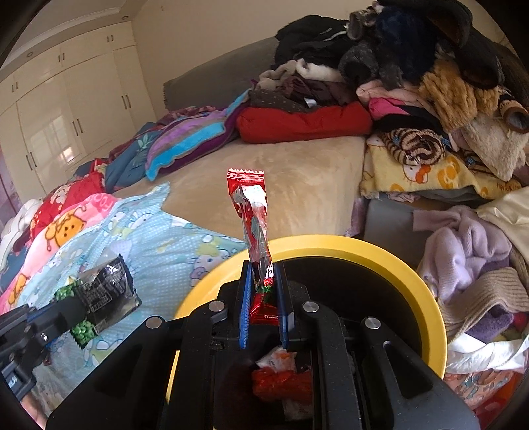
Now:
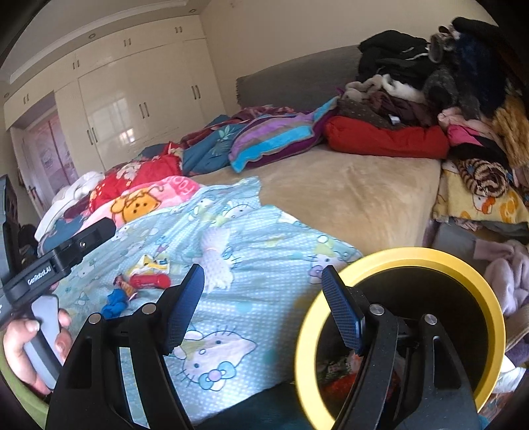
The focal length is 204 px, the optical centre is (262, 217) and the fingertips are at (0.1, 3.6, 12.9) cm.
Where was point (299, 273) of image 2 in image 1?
[181, 277]
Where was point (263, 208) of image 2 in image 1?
[156, 215]
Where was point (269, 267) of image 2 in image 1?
[158, 273]
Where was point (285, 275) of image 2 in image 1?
[169, 280]
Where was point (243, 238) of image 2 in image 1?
[141, 248]
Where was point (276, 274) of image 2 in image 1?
[162, 279]
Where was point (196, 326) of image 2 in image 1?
[103, 337]
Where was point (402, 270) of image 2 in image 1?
[294, 262]
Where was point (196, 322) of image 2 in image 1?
[103, 333]
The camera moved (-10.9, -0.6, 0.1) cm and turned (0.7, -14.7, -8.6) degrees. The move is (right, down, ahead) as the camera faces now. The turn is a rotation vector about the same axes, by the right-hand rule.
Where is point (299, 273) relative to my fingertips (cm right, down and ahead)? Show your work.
In image 1: (181, 277)
Lens distortion: too large to triangulate
Estimated depth ≈ 28.3 cm
Right of the camera ≈ 5.2 cm
Down from the camera ≈ 8.2 cm
From the fingertips = (right, down, depth) - fingertips = (5.2, 8.2, 28.3) - (0.1, 3.6, 12.9) = (5.1, 4.6, 15.4) cm
If I closed now, would that point be between the fingertips? no
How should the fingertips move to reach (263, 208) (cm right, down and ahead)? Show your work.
In image 1: (156, 215)
Lens distortion: too large to triangulate
Estimated depth ≈ 38.9 cm
Right of the camera = (x - centre x) · depth / focal length = (263 - 262) · 38.9 / 204 = 0.2 cm
Down from the camera = (y - centre y) · depth / focal length = (208 - 217) · 38.9 / 204 = -1.7 cm
From the fingertips = (right, down, depth) - fingertips = (0.2, -1.7, 38.9) - (0.1, 3.6, 12.9) = (0.1, -5.3, 26.0) cm
If I closed now, would that point be between the fingertips? no
